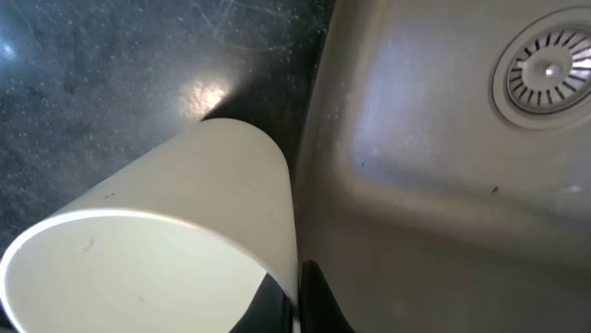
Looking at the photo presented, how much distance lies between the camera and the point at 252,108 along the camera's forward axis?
0.449 ft

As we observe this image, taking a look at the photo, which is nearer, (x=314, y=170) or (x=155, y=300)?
(x=155, y=300)

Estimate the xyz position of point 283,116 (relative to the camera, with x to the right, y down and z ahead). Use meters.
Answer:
(-0.005, -0.024, 0.137)

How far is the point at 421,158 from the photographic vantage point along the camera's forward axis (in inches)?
5.82

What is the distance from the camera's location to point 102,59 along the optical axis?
13.4 cm

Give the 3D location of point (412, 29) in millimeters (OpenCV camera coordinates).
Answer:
(47, -56, 120)

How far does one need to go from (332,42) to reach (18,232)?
23.0 cm

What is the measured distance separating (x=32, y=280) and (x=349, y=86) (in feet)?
0.419

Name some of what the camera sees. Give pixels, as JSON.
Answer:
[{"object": "drain", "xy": [548, 68]}, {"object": "white cup", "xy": [175, 230]}]

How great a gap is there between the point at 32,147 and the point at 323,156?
6.16 inches

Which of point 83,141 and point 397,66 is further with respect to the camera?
point 83,141

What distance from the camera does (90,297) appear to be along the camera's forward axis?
0.327 feet

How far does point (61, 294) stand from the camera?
0.303ft

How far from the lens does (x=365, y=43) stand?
12.3cm

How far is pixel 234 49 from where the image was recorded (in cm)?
12.5

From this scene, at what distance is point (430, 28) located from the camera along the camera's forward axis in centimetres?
11.9

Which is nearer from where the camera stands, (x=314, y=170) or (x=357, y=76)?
(x=357, y=76)

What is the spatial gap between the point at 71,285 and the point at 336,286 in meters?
0.128
